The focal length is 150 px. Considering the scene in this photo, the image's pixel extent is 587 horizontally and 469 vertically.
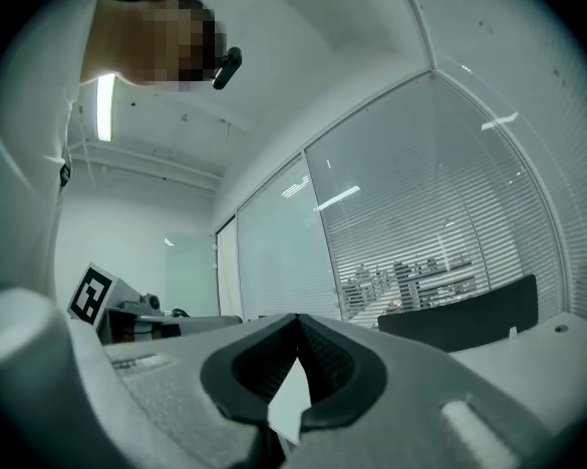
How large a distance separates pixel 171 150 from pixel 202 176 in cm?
82.5

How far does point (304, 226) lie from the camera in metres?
1.17

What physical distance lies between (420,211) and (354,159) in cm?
55.1

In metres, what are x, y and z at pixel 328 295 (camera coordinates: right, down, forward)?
(0.227, 0.396, 0.928)

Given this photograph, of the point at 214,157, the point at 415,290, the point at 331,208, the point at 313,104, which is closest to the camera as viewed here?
the point at 415,290

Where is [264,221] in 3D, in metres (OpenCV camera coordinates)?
(-0.303, -0.131, 1.555)

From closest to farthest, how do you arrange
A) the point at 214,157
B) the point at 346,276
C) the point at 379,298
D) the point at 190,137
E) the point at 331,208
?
the point at 379,298, the point at 346,276, the point at 331,208, the point at 190,137, the point at 214,157

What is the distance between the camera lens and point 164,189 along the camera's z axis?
2350 mm

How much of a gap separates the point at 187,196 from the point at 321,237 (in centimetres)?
290.8

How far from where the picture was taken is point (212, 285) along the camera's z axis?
234.2 cm

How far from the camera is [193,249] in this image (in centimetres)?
237.8

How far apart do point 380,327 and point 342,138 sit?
127.4cm

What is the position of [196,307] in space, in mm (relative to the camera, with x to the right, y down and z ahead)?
(-1562, 1157, 2052)

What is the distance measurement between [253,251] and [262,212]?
42.9 centimetres

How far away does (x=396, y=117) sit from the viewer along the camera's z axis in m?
0.72

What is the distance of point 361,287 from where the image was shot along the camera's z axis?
0.80 m

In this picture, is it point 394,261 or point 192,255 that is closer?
point 394,261

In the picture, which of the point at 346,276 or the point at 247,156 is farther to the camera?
the point at 247,156

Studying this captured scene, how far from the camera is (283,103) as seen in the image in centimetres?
166.7

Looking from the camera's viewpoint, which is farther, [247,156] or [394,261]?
[247,156]

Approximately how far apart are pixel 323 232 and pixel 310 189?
1.245 ft

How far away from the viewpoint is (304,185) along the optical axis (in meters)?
1.23

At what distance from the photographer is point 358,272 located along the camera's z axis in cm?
82.3
